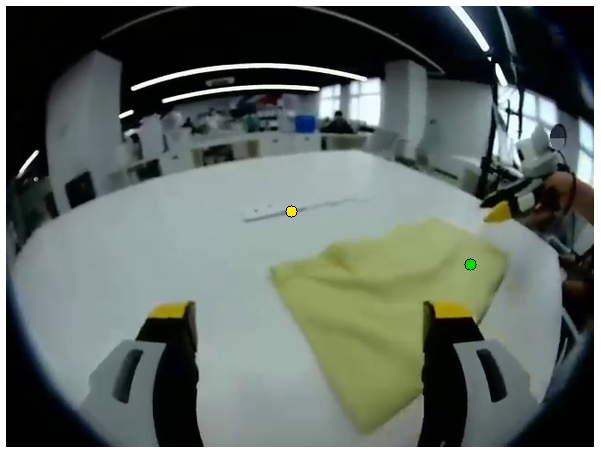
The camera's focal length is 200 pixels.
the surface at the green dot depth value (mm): 228
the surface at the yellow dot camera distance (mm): 393
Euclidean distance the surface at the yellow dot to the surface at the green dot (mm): 350
